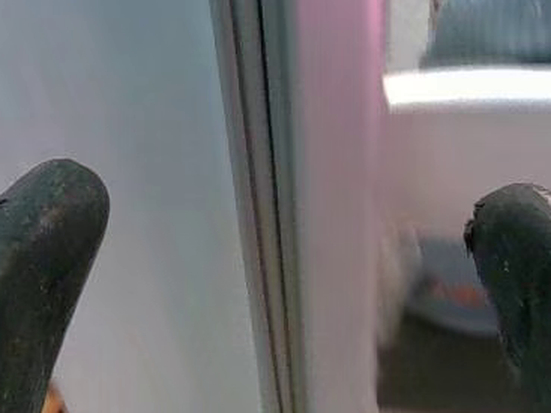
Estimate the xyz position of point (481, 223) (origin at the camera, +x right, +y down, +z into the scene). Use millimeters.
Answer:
(33, 3, 102)

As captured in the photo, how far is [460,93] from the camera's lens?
0.970 feet

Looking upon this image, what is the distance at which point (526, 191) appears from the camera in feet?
0.32

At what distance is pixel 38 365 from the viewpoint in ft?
0.24

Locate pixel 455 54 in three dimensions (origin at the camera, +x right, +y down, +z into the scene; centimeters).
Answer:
(9.9, -8.4, 34.2)

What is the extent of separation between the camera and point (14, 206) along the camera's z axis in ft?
0.26

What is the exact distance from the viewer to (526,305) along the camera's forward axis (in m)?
0.09

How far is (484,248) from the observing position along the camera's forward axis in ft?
0.33

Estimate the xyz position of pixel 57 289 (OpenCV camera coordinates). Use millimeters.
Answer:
(-29, 11, 79)

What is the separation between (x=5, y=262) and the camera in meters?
0.07

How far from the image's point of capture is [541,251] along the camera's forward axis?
0.08 meters

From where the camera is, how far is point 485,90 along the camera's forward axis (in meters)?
0.29
